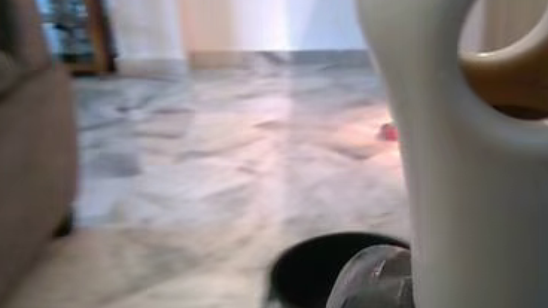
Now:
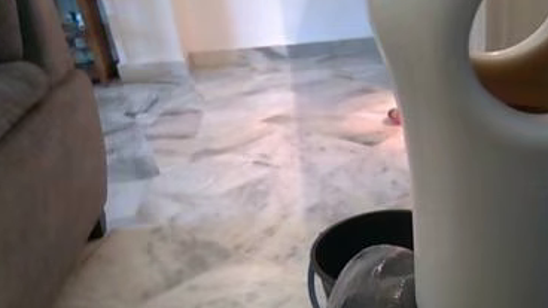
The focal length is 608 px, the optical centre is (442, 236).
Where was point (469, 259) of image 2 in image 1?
moved
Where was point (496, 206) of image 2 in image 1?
moved
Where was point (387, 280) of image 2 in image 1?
on the gripper
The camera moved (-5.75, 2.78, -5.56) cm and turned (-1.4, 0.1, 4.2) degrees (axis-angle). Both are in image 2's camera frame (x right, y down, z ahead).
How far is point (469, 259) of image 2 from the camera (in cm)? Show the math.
Same point in image 1: it moved, so can't triangulate
Depth ~ 6.5 cm
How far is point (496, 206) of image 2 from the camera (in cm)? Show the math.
Same point in image 1: it moved, so can't triangulate
Depth ~ 6.2 cm
